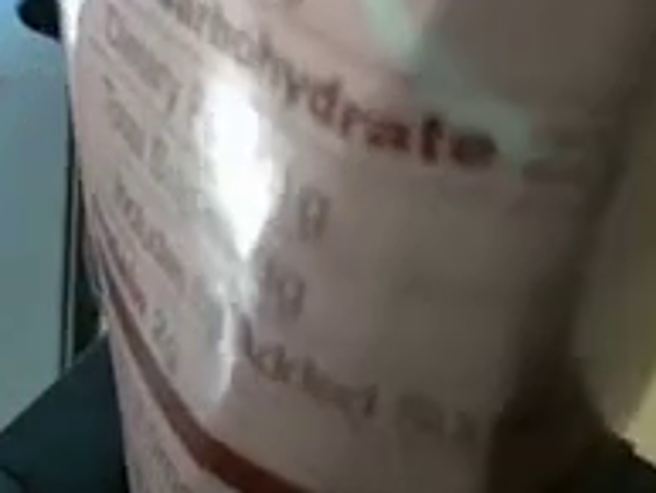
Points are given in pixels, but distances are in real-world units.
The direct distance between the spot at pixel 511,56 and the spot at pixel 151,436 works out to 3.4 cm.
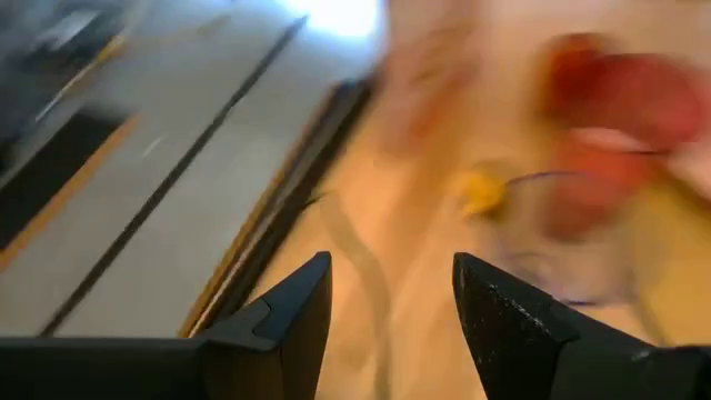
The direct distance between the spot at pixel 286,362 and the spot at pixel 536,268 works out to 34.3 cm.
